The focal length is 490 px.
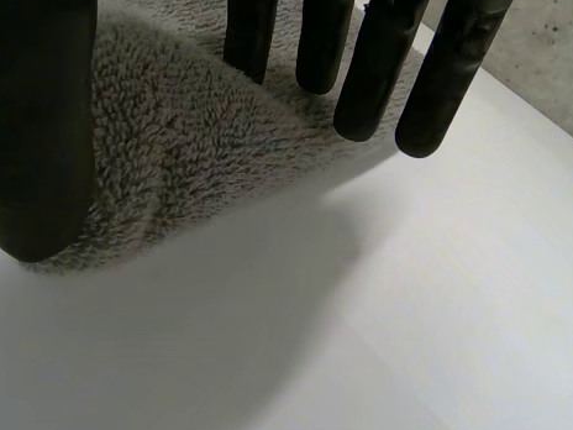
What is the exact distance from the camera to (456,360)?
0.292 m

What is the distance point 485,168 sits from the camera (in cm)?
43.3

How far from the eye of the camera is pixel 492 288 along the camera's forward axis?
13.41 inches

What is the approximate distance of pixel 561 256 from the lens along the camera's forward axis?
0.399 meters

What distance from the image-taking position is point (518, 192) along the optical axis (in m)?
0.434

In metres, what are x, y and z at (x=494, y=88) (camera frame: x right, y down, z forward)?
(0.235, -0.144, 0.562)

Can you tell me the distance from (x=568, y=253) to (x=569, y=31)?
0.287 metres

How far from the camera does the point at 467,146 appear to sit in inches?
17.33

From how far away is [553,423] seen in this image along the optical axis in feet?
0.945

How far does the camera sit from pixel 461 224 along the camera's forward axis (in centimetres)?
36.7

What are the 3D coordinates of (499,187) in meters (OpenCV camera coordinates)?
(0.180, -0.024, 0.424)

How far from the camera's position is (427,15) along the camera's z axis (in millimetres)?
612

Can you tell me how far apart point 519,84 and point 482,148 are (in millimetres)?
192

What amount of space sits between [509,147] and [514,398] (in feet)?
0.881

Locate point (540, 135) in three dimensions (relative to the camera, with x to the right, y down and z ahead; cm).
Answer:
(26.9, -8.5, 53.1)

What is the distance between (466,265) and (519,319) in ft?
0.153
